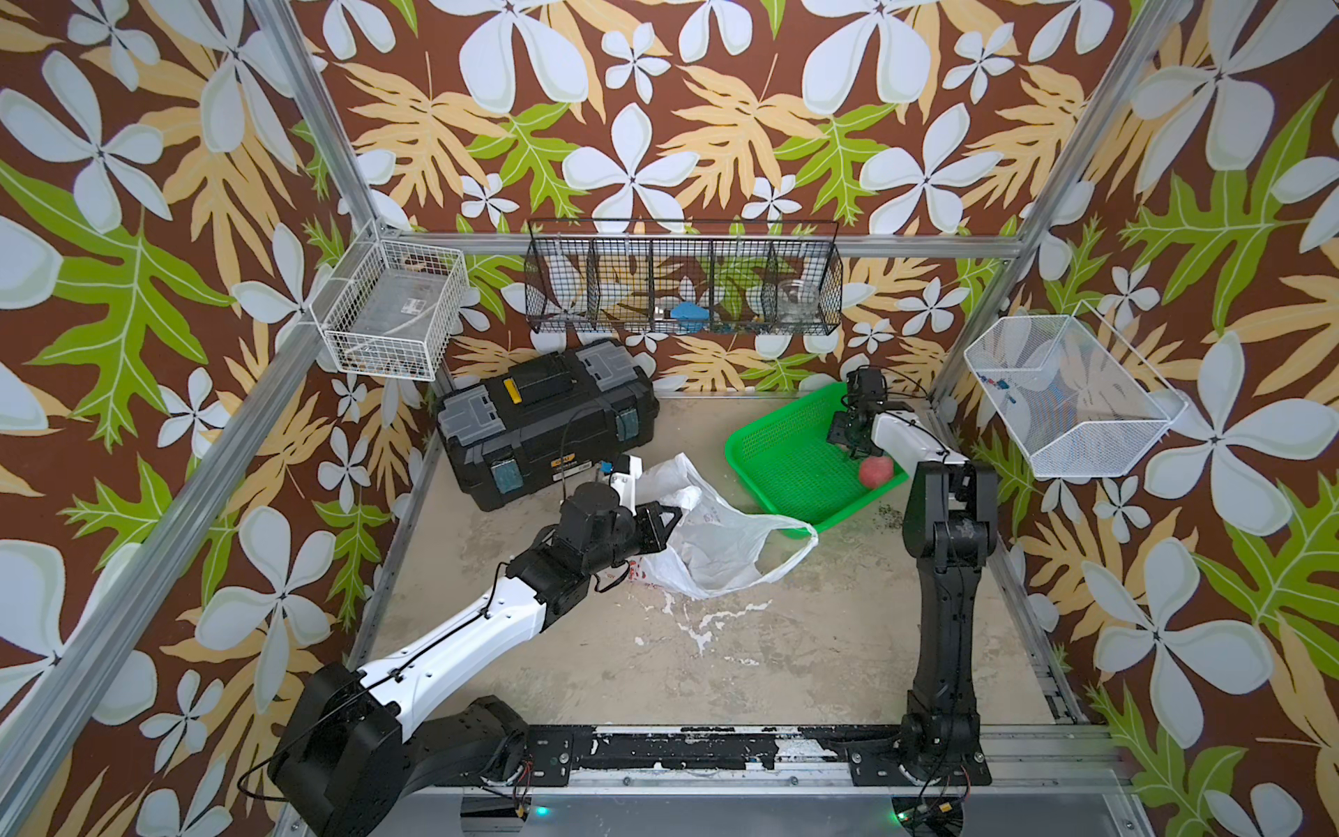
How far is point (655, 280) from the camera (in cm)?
100.1
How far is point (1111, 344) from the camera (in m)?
0.77
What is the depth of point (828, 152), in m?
0.84
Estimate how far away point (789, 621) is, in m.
0.89
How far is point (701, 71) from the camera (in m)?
0.75
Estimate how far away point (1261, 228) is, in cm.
56.9
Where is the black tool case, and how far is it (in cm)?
(507, 439), 92.0 cm
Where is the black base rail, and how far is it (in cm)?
(867, 756), 75.7 cm
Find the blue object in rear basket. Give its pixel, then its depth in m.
(690, 316), 0.961 m
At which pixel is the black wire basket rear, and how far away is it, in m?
(628, 276), 0.995 m
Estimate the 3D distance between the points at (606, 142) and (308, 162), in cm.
46.1
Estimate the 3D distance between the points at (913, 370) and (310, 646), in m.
1.31
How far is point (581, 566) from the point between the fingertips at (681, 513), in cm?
22.0
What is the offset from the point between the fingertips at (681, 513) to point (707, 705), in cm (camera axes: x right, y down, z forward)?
4.1, 30.8, 2.2
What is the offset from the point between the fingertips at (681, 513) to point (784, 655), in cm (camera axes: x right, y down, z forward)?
17.4, 24.8, 7.1
